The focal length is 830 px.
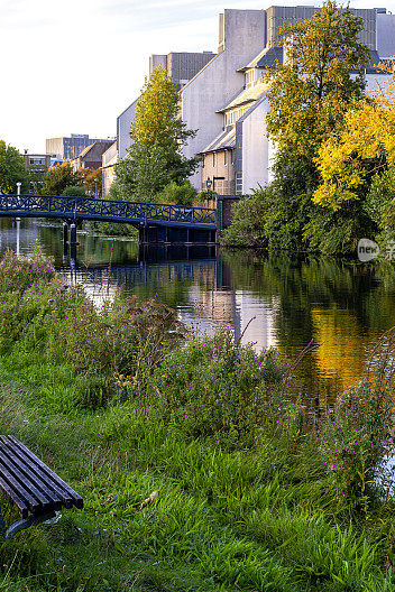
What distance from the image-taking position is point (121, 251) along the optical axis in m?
52.1

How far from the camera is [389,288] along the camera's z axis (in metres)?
27.2

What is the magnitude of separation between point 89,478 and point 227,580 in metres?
1.79

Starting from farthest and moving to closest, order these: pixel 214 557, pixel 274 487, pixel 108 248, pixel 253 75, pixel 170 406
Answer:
1. pixel 253 75
2. pixel 108 248
3. pixel 170 406
4. pixel 274 487
5. pixel 214 557

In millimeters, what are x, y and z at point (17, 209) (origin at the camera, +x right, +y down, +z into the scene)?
(-11600, -5623, 53830)

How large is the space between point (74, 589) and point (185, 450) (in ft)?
9.75

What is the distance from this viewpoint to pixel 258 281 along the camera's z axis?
101ft

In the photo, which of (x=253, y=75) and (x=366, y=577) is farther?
(x=253, y=75)

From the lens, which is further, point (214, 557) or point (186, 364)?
point (186, 364)

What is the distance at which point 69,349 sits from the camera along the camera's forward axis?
11.5 m

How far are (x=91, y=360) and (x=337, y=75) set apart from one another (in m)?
35.5

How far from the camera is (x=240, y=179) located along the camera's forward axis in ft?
211

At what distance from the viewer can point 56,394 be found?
982 cm

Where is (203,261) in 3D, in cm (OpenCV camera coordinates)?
(32, -177, 4269)

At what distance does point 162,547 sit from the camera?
545 centimetres

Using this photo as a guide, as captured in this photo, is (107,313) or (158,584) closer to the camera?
(158,584)

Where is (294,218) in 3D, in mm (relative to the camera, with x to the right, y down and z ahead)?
(5559, -4467, 47182)

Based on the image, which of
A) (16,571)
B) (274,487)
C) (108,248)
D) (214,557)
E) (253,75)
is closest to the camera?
(16,571)

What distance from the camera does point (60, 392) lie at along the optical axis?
9.84 m

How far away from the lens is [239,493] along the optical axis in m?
6.67

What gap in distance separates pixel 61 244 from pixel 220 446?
50.2m

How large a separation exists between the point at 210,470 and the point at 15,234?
210ft

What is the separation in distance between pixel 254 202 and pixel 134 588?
47.5 meters
